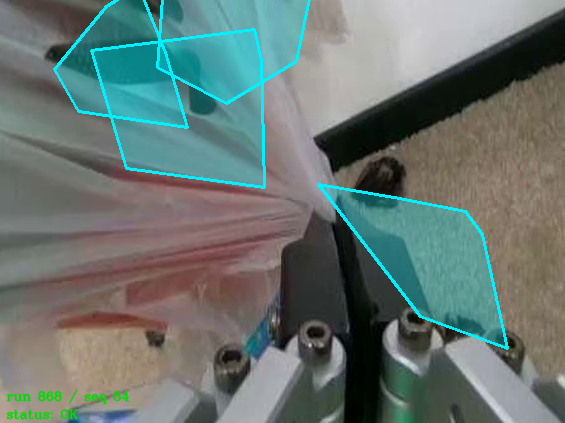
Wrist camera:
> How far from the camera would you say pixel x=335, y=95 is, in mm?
498 mm
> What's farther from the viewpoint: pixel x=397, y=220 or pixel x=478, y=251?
pixel x=397, y=220
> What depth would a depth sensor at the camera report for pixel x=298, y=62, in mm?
472 mm
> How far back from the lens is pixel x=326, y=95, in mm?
497 mm
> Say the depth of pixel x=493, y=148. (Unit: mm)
466 mm
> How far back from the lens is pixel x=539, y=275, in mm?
372 mm
